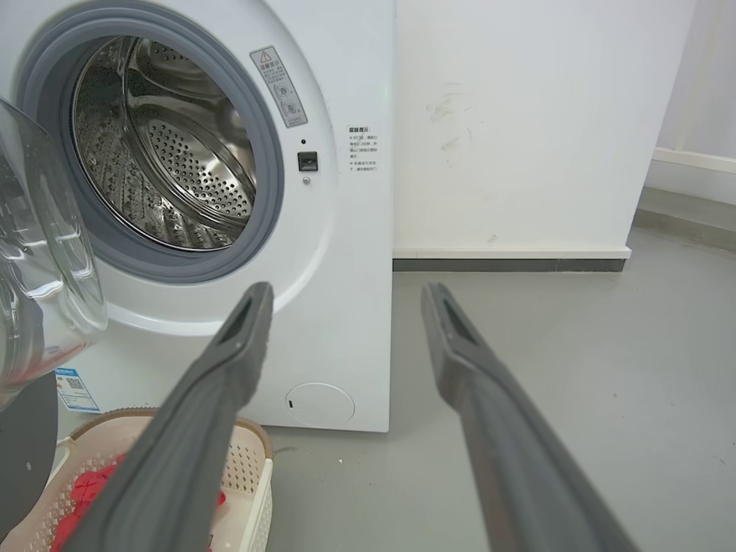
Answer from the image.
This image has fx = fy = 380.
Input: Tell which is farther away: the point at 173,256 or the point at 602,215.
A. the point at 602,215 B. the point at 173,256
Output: A
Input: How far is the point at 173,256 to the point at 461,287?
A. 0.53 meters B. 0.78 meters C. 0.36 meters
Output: B
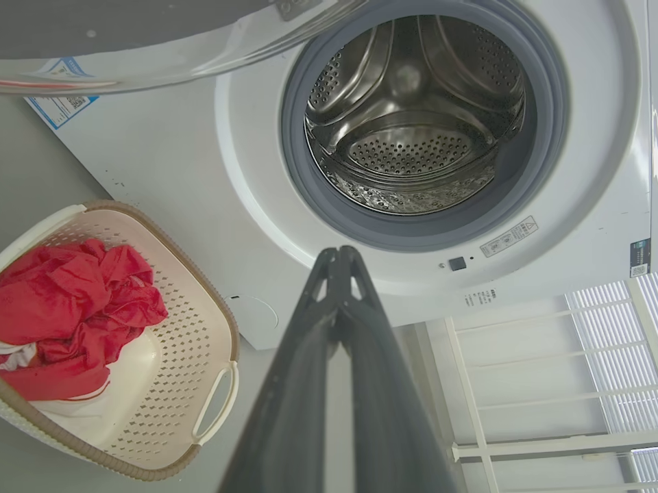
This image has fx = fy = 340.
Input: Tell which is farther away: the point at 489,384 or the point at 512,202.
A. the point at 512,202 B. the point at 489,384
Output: B
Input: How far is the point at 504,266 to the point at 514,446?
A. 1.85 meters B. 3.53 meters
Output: A
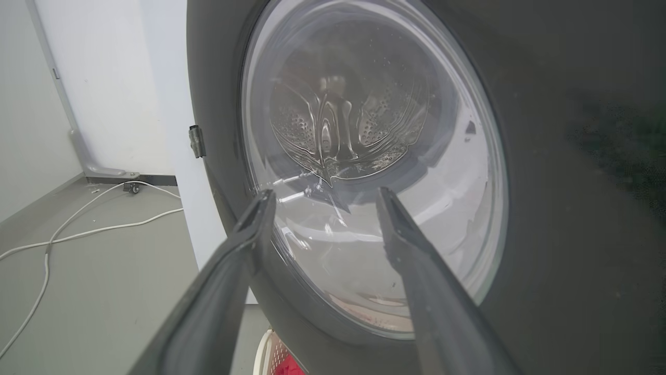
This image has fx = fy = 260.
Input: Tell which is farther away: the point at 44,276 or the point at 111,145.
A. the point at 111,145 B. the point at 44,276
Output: A
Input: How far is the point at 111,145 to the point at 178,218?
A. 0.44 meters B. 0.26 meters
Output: A
